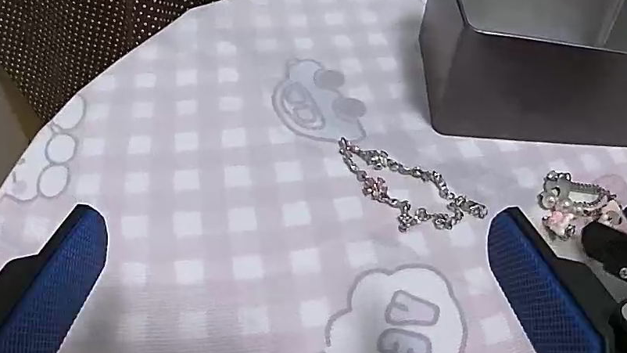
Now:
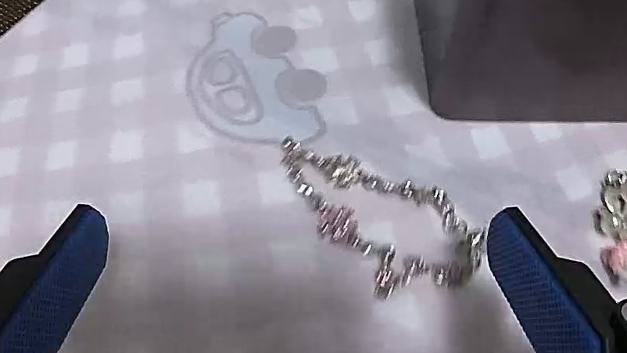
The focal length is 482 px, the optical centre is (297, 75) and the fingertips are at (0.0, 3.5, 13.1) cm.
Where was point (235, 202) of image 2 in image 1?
[311, 174]
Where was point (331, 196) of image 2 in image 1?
[371, 173]
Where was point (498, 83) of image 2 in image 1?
[477, 114]
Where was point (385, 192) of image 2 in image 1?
[403, 172]
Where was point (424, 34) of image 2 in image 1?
[428, 81]
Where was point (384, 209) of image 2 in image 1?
[403, 181]
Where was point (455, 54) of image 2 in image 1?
[449, 95]
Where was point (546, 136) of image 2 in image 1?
[507, 148]
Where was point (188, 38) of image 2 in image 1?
[270, 73]
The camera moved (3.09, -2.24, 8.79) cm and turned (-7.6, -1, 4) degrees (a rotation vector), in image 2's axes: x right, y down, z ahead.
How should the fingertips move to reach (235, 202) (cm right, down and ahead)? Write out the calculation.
Same point in image 1: (311, 174)
Lens distortion: small
Without the rotation = (311, 174) rotated by (7.6, 1, -4) degrees = (324, 107)
Shift in y = 107 - 202 = -95 px
Pixels from centre = 107 - 75 = 32 px
Depth = (focal length × move down - pixels from centre × move ahead) / shift = (482 × (-2.24) - 32 × 8.79) / (-95) = (-1079.68 - 281.28) / (-95) = -1360.96 / (-95) = 14.3 cm
Right of the camera = (x - centre x) × depth / focal length = (235 - 297) × 14.3 / 482 = -1.8 cm
Down from the camera = (y - centre y) × depth / focal length = (202 - 75) × 14.3 / 482 = 3.8 cm
From the fingertips = (right, down, depth) - fingertips = (-1.8, 3.8, 14.3) - (0.0, 3.5, 13.1) = (-1.8, 0.3, 1.2) cm
Between the fingers? maybe
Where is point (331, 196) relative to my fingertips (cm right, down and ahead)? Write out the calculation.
Same point in image 1: (371, 173)
Lens distortion: small
Without the rotation = (371, 173) rotated by (7.6, 1, -4) degrees = (383, 102)
Shift in y = 102 - 196 = -94 px
Pixels from centre = 102 - 75 = 27 px
Depth = (focal length × move down - pixels from centre × move ahead) / shift = (482 × (-2.24) - 27 × 8.79) / (-94) = (-1079.68 - 237.33) / (-94) = -1317.01 / (-94) = 14.0 cm
Right of the camera = (x - centre x) × depth / focal length = (331 - 297) × 14.0 / 482 = 1.0 cm
Down from the camera = (y - centre y) × depth / focal length = (196 - 75) × 14.0 / 482 = 3.5 cm
From the fingertips = (right, down, depth) - fingertips = (1.0, 3.5, 14.0) - (0.0, 3.5, 13.1) = (1.0, 0.0, 0.9) cm
Between the fingers? maybe
